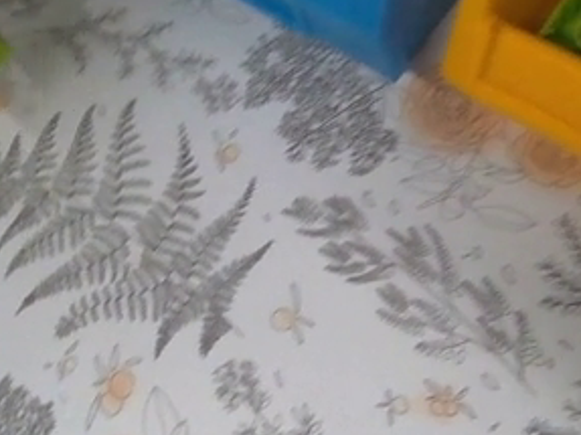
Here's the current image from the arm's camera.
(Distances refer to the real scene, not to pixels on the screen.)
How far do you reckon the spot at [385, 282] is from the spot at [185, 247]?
About 8.1 centimeters
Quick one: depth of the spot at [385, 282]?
About 28.5 centimeters
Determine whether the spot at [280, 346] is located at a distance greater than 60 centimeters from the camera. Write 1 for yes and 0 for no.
0
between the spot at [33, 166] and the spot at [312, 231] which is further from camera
The spot at [33, 166]
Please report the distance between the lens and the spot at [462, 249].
About 28.1 centimeters
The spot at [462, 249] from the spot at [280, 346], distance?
About 7.4 centimeters
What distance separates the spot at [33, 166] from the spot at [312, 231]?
About 13.5 centimeters
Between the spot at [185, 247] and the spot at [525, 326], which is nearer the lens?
The spot at [525, 326]
